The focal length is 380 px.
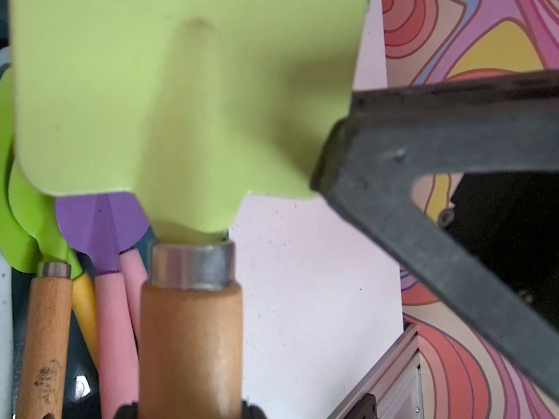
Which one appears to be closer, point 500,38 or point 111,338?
point 111,338

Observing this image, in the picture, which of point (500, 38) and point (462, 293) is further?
point (500, 38)

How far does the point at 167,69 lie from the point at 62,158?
0.081 feet

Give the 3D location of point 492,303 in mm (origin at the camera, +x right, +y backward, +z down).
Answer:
(38, -82, 16)

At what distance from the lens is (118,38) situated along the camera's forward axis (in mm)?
61

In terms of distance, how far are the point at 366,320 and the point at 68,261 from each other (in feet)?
1.535

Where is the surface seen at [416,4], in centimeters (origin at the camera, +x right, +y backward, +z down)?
(20.4, -67.4, -30.2)

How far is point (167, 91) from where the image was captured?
0.067 meters

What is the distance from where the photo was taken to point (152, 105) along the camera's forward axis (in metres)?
0.066

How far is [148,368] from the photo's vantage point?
7.1 cm

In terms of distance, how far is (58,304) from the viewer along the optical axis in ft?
0.576

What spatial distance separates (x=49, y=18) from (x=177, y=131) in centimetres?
2.8

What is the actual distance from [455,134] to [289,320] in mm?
371

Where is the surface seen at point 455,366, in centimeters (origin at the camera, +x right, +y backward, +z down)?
(28.2, -73.0, 24.8)

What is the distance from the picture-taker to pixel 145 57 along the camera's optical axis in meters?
0.064

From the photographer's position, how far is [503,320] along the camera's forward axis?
0.274ft

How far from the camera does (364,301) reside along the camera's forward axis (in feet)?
1.892

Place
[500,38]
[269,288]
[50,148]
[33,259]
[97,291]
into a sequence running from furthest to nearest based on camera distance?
1. [500,38]
2. [269,288]
3. [97,291]
4. [33,259]
5. [50,148]

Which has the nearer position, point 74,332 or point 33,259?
point 33,259

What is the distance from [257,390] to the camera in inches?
14.69

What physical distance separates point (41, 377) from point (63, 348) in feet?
0.054

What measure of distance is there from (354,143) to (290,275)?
0.363 m

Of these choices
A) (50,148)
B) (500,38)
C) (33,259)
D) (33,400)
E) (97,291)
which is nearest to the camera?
(50,148)
